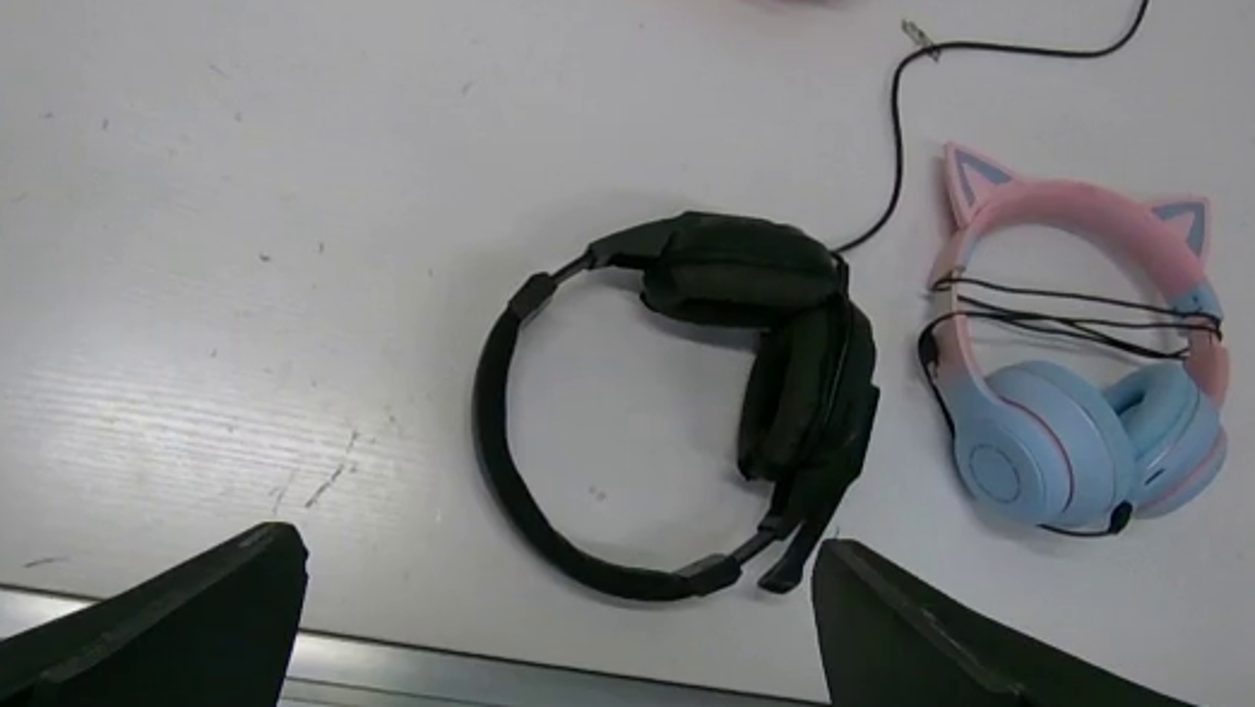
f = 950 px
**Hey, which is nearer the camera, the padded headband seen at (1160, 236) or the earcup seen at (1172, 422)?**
The earcup.

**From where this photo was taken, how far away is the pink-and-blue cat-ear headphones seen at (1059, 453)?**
About 45 cm from the camera.

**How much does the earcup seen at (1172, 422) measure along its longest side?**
Approximately 7 cm.

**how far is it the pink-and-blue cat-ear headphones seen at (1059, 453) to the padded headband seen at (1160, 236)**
It comes to 19 cm.

